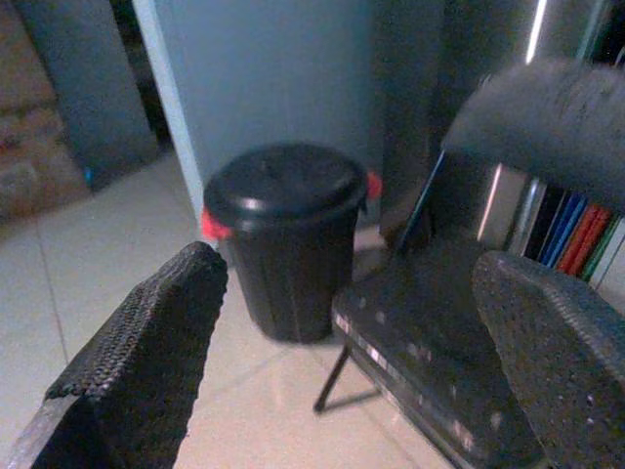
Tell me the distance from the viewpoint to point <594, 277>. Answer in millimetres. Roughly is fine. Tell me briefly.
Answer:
The image puts point <594, 277> at a depth of 807 mm.
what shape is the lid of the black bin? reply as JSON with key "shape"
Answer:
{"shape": "round"}
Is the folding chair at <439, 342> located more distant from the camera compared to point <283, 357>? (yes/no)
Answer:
No
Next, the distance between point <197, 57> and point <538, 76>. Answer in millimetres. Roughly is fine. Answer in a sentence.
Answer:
The actual distance between point <197, 57> and point <538, 76> is close to 734 mm.
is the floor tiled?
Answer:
Yes, it's tiled.
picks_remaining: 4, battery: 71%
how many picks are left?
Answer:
4 picks
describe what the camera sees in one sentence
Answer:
A blurry indoor view of a black bin with red handles and a dark folding chair on a light tiled floor, with a row of books at the right and gripper fingers in the foreground.
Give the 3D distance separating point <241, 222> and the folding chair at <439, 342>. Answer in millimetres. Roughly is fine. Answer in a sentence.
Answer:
distance from point <241, 222> to the folding chair at <439, 342> is roughly 434 mm
